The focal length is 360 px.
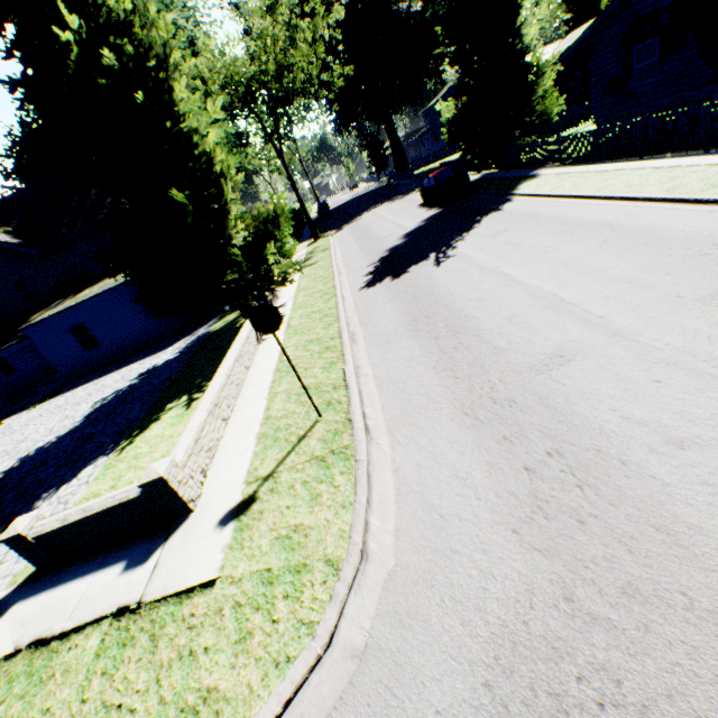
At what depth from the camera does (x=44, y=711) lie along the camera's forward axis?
3.81 m

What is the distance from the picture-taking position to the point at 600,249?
27.0ft

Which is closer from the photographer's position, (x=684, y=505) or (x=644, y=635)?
(x=644, y=635)

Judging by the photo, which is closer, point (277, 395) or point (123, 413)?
point (277, 395)

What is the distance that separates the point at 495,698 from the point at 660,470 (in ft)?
8.45

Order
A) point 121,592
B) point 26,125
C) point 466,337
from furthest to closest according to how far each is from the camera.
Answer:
point 26,125
point 466,337
point 121,592

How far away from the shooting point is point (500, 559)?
341 centimetres

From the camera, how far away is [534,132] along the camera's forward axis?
20.6 meters

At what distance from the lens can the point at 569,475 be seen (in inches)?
152

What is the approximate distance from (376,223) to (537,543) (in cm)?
2519

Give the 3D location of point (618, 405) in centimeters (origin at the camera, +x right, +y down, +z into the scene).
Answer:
(318, 57, 439)

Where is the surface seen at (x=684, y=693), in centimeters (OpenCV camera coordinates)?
(209, 215, 230)

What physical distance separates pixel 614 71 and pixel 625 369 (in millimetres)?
20571

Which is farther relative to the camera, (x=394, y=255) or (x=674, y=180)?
(x=394, y=255)

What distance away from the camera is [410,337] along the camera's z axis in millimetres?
8250

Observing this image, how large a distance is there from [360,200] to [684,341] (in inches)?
2104

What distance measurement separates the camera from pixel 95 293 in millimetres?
18656

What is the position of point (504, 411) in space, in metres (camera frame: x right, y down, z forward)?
(2.06, 0.74, 5.09)

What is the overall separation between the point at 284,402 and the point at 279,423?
0.77 m

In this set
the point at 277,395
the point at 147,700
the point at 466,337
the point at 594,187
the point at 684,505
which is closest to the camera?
the point at 684,505

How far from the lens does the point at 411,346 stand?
309 inches

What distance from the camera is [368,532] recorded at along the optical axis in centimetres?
423

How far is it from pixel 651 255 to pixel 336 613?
331 inches
